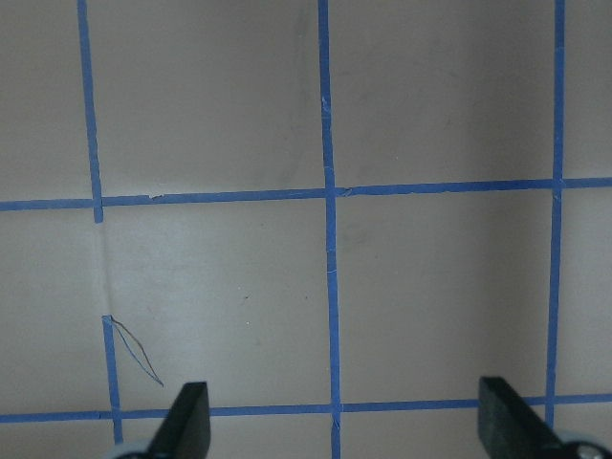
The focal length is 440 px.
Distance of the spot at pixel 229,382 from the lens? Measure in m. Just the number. 0.491
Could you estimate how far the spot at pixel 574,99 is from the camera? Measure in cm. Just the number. 45.3
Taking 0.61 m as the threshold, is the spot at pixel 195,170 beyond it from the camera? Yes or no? no
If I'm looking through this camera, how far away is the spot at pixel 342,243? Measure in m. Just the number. 0.472
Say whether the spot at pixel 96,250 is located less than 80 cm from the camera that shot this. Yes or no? yes
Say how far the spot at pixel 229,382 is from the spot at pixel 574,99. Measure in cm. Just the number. 47.4
